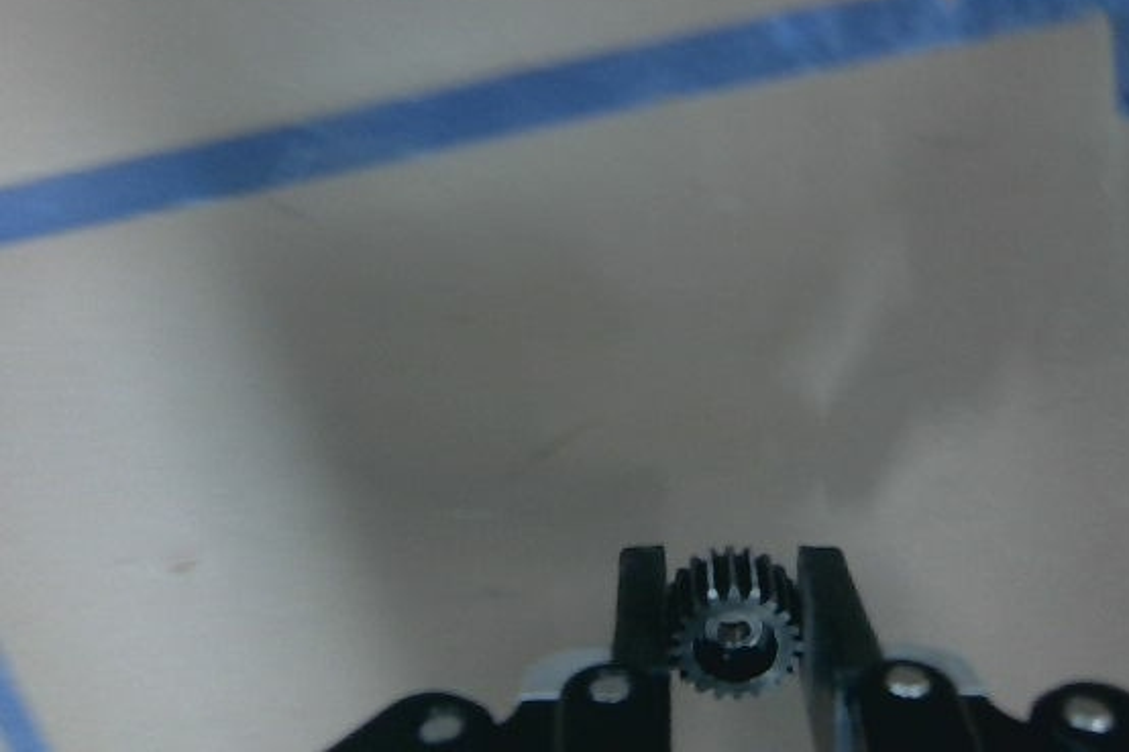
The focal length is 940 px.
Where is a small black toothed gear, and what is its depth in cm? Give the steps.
Location: (736, 640)
Edges: (672, 624), (798, 620)
Size in pixels = sqrt((798 - 672)^2 + (624 - 620)^2) = 126 px
Actual size ≈ 1.8 cm
Distance = focal length * actual size / size in pixels = 940 * 1.8 / 126 = 13.4 cm
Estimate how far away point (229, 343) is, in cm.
17.2
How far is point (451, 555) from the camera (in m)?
0.18
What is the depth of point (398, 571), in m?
0.19
